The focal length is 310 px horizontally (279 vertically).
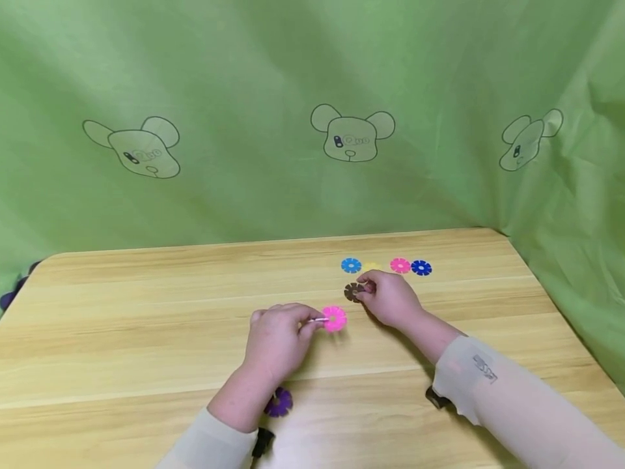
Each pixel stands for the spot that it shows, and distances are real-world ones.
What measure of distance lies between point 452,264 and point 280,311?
1.337ft

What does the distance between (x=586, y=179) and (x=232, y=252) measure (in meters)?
0.64

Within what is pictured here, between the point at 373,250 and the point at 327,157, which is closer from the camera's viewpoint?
the point at 327,157

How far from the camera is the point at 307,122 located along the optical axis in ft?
1.52

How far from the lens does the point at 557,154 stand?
51.4cm

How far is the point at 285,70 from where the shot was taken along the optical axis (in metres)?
0.39

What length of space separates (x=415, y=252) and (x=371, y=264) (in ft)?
0.35

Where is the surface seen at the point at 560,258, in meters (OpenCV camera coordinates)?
(0.452, 0.049, 0.558)

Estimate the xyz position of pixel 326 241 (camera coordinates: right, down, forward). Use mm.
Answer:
(30, 16, 682)

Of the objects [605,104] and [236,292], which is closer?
[605,104]

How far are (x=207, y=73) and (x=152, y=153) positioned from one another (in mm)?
159

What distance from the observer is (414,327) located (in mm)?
455

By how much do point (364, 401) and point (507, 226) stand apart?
0.52 metres

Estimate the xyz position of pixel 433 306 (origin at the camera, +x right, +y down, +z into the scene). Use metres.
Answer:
(0.225, 0.149, 0.579)

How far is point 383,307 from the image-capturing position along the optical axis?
1.622ft

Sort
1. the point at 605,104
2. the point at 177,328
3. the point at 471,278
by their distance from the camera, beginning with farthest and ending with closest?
the point at 471,278, the point at 177,328, the point at 605,104

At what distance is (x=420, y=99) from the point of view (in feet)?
1.43

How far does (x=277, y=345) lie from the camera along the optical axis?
15.49 inches

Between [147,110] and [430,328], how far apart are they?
51.2 centimetres

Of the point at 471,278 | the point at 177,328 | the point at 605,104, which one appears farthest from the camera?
the point at 471,278

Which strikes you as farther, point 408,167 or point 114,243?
point 114,243

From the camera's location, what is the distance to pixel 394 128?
456mm

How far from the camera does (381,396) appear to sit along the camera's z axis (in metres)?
0.47
